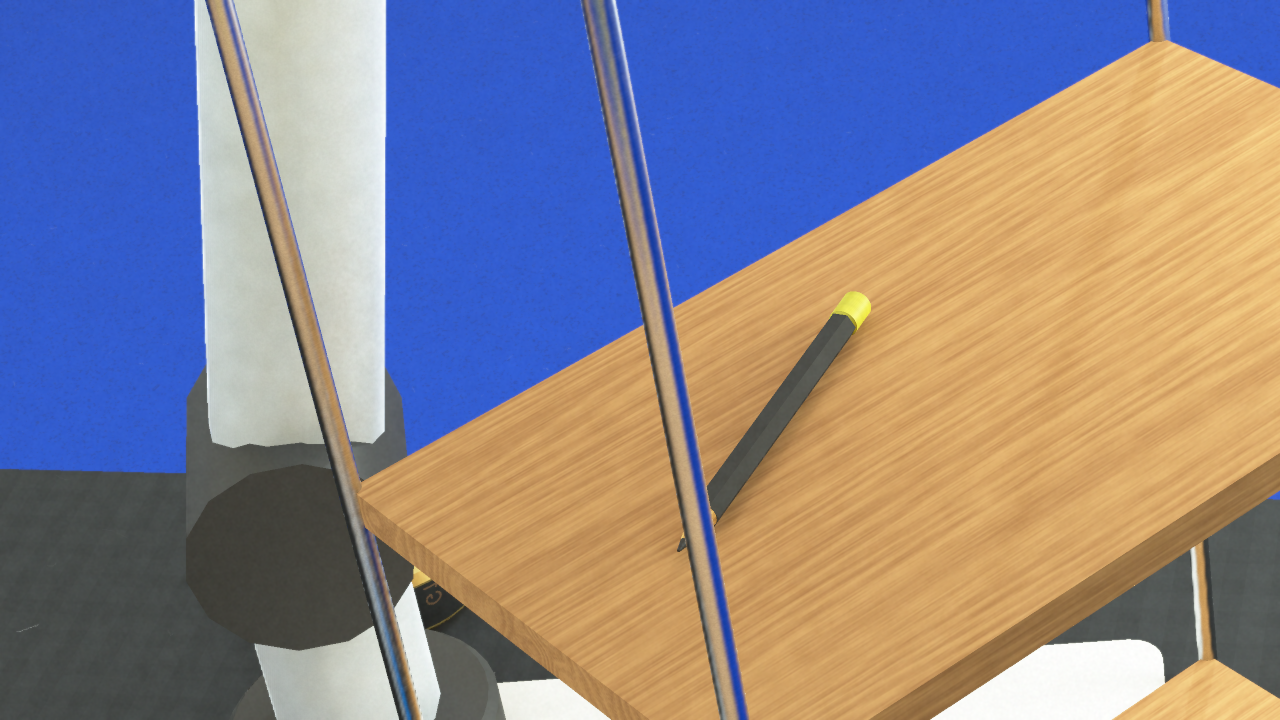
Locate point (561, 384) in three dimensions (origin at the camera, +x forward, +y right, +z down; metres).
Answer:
(1.090, -0.027, 0.008)

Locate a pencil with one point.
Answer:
(785, 404)

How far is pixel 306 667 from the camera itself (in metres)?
1.361

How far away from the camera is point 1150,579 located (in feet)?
4.802

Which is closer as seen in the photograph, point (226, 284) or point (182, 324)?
point (226, 284)

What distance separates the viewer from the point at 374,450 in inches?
51.74

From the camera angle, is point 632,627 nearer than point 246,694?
Yes

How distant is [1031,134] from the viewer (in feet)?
3.850

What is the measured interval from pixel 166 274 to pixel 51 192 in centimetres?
25.4

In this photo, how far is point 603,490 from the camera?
3.399 ft

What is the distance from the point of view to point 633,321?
3084 mm

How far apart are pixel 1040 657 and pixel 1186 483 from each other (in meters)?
0.449

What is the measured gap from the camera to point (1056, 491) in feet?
3.272

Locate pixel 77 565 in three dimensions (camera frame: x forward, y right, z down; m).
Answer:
(1.607, -0.284, 0.104)

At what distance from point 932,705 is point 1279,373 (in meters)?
0.179

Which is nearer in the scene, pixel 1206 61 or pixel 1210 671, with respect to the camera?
pixel 1206 61

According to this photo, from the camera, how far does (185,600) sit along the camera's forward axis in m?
1.569

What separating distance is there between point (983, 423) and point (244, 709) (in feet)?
1.685
